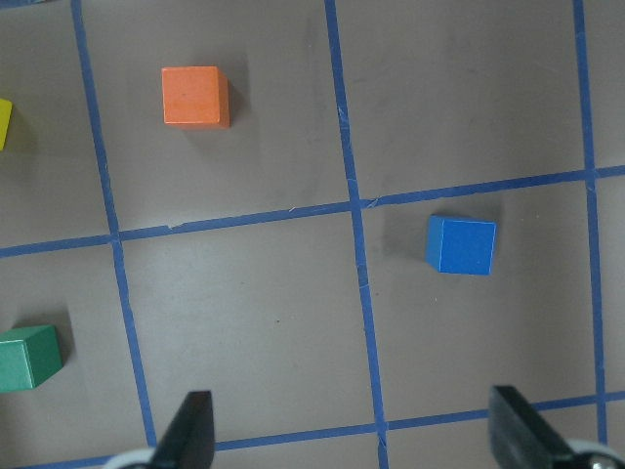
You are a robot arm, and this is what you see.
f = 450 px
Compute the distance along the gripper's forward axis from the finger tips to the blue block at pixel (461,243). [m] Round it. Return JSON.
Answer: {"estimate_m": 0.25}
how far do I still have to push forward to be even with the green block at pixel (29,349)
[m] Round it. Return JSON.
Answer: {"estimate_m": 0.26}
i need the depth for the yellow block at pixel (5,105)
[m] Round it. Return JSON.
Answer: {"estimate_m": 0.43}
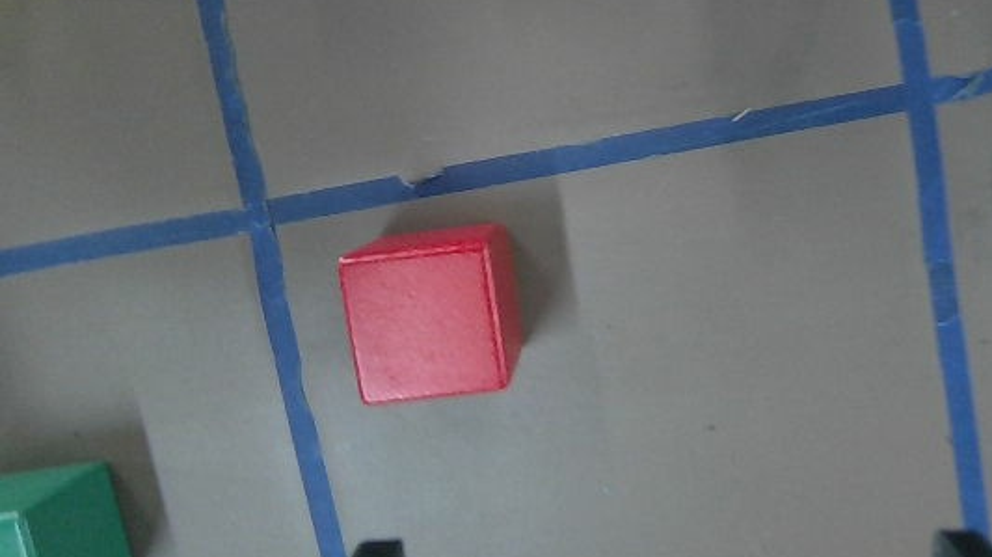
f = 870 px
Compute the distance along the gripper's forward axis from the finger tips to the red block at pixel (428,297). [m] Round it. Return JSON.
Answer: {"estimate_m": 0.11}
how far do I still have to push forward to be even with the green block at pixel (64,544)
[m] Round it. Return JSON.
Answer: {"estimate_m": 0.13}
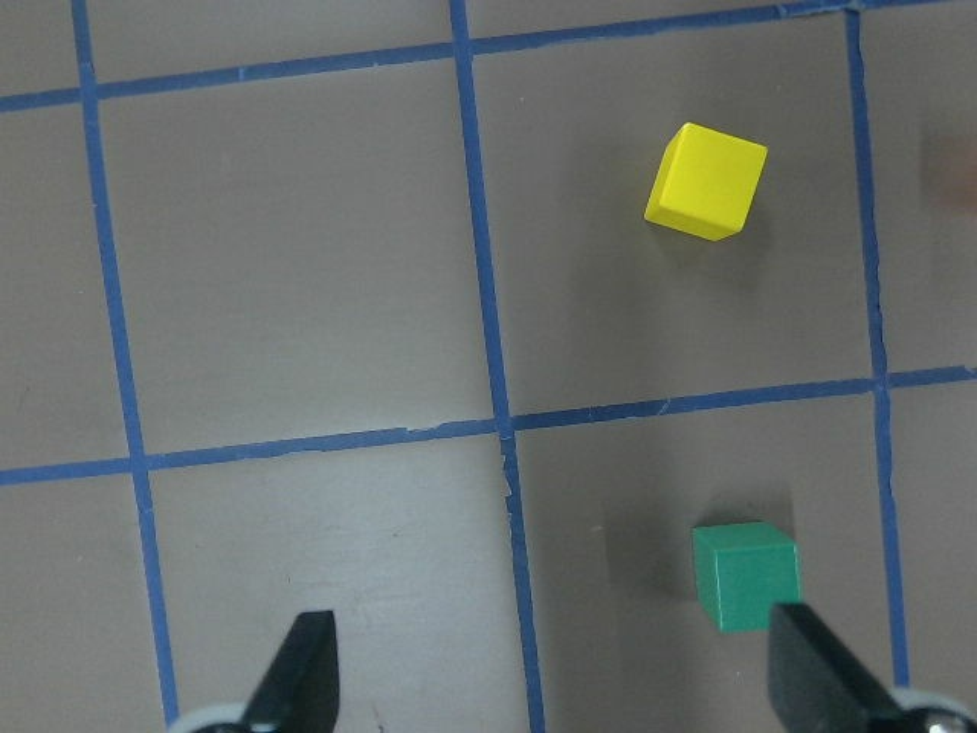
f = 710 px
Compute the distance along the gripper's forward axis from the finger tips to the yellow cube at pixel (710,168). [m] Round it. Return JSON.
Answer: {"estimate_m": 0.25}
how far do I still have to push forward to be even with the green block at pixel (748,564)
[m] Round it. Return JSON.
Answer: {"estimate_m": 0.24}
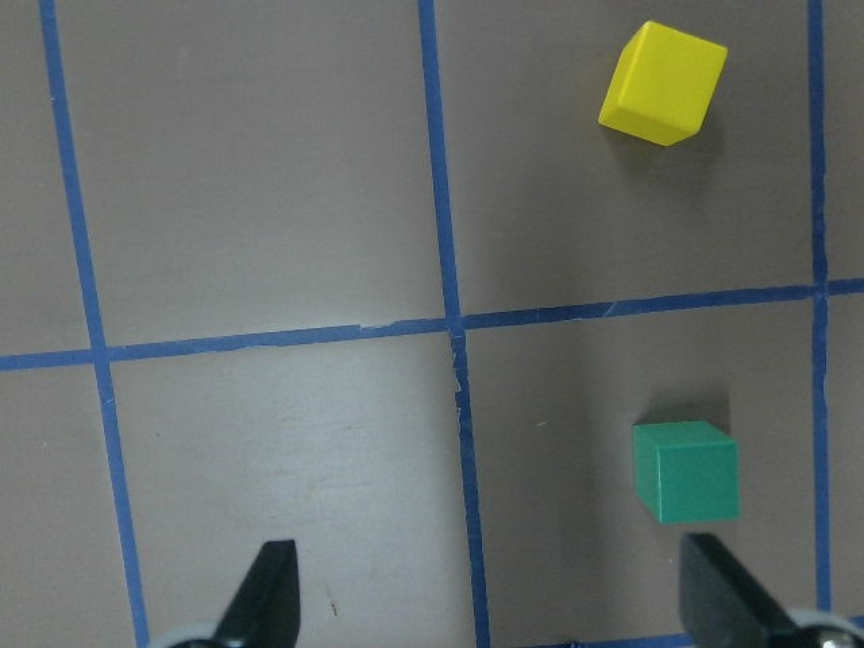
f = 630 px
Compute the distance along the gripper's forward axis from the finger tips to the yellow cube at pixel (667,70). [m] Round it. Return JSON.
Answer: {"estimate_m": 0.21}
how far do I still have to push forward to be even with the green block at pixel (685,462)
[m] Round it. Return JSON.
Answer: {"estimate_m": 0.21}
